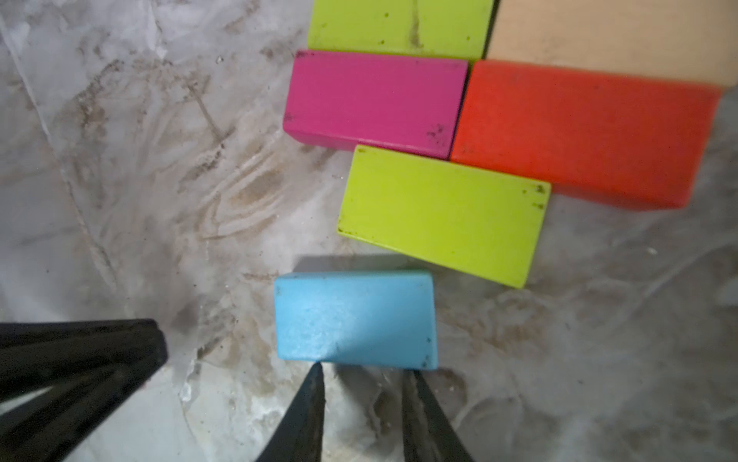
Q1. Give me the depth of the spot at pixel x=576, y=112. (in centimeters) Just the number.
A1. 7.1

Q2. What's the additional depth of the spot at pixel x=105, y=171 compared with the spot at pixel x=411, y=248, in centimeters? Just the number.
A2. 5.5

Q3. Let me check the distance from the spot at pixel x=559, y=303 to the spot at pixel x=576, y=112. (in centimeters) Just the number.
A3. 5.4

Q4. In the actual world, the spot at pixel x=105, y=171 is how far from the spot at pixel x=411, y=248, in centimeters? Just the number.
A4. 16.7

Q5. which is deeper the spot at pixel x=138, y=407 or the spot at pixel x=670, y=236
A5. spot at pixel x=138, y=407

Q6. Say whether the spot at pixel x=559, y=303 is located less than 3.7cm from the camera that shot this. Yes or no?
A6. no

